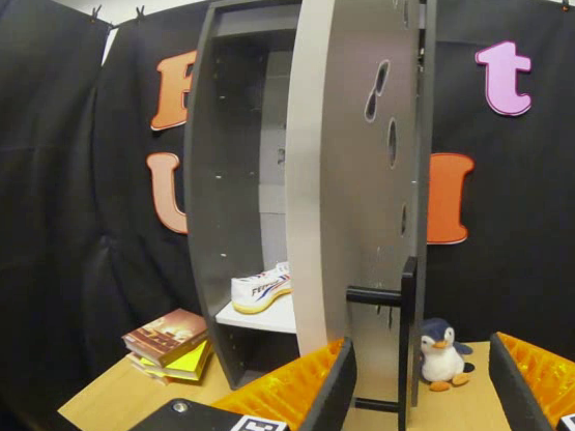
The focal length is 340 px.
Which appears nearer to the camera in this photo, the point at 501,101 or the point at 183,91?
the point at 501,101

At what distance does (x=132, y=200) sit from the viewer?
1.207 m

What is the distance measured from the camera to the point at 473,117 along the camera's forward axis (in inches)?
32.20

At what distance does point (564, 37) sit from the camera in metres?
0.665

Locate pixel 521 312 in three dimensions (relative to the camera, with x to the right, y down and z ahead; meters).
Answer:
(0.717, 0.381, 0.860)

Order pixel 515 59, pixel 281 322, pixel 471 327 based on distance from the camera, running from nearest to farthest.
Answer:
pixel 281 322 → pixel 515 59 → pixel 471 327

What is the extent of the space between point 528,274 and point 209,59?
1.069m

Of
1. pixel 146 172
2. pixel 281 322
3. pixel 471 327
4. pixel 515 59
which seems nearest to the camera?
pixel 281 322

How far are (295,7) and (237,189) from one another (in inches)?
16.35

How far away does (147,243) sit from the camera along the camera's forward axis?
47.91 inches

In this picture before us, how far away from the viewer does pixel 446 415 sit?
558mm

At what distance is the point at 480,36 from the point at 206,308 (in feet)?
3.547

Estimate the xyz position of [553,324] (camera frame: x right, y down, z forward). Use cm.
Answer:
(83.8, 45.1, 81.9)

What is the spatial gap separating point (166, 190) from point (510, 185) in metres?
1.120

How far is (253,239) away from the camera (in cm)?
78.7

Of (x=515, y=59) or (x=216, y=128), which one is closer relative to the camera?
(x=216, y=128)

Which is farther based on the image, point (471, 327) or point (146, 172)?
point (146, 172)

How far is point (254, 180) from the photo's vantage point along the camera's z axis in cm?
78.4

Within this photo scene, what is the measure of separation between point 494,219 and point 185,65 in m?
1.215

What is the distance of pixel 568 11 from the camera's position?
63.6cm

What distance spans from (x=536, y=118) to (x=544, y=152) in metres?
0.124

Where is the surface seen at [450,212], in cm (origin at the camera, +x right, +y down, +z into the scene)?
(46.1, -0.6, 89.1)

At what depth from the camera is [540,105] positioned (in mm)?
744
